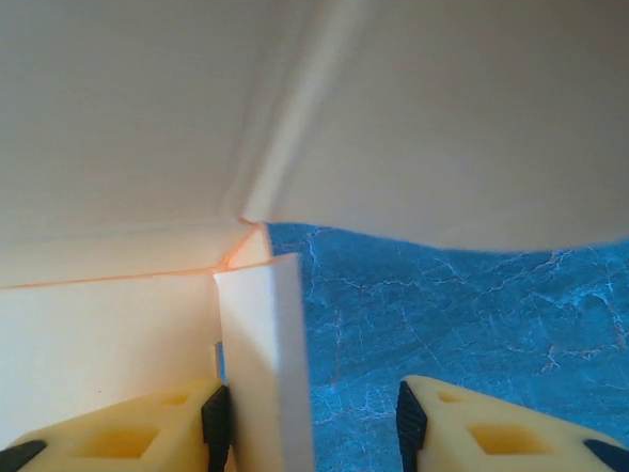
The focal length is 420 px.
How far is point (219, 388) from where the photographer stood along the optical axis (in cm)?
8.6

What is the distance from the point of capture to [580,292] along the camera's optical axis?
0.207 metres

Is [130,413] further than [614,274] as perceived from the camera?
No

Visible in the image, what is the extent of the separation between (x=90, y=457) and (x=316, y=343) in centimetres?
18.8

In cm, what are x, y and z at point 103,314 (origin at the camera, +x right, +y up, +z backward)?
(-5.5, -2.0, -10.6)

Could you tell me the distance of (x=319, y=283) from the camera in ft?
0.839

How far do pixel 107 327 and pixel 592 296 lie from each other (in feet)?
0.703

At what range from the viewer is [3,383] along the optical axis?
0.331 feet

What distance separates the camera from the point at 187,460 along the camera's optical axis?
6.7 cm

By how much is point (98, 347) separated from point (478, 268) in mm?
190

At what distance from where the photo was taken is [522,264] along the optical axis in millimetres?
222

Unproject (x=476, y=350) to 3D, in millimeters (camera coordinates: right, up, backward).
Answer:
(83, -58, -212)

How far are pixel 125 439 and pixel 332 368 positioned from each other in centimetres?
17.2

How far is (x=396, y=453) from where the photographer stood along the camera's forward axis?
205 millimetres

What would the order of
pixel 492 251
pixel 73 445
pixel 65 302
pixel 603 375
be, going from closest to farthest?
pixel 73 445, pixel 65 302, pixel 603 375, pixel 492 251

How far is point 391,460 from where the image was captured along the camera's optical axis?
8.04 inches

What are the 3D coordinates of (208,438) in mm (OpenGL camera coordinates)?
(-20, -39, -79)

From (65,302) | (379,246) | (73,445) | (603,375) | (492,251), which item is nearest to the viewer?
(73,445)

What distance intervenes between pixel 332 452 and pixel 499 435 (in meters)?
0.166

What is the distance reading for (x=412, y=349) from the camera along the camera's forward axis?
223mm

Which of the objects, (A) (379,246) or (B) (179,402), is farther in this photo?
(A) (379,246)

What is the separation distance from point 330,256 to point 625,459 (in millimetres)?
206

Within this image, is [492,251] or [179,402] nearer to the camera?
[179,402]
